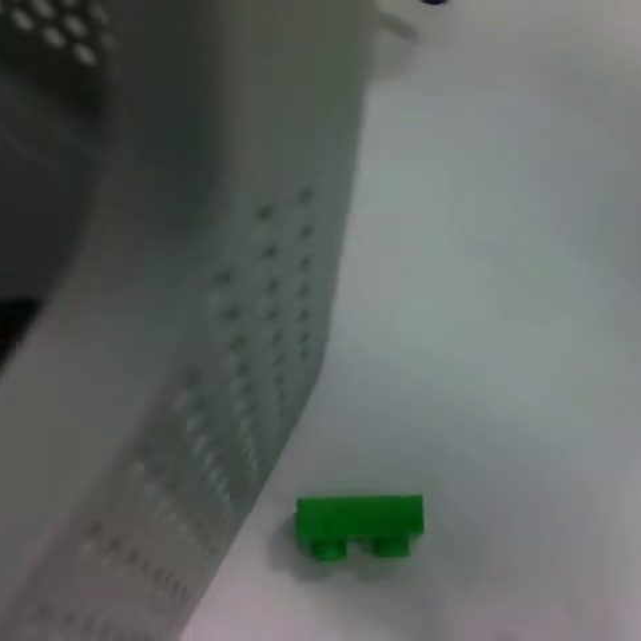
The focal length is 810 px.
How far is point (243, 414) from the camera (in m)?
0.139
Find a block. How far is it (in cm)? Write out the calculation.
Position in the image: (362, 525)
Endpoints: (295, 529), (423, 526)
Size in pixels = sqrt((423 - 295)^2 + (529 - 526)^2) = 128 px
Physical size ≈ 3.1 cm
Depth = focal length * physical size / size in pixels = 810 * 3.1 / 128 = 19.6 cm
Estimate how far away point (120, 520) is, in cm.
10.0
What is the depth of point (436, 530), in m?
0.216
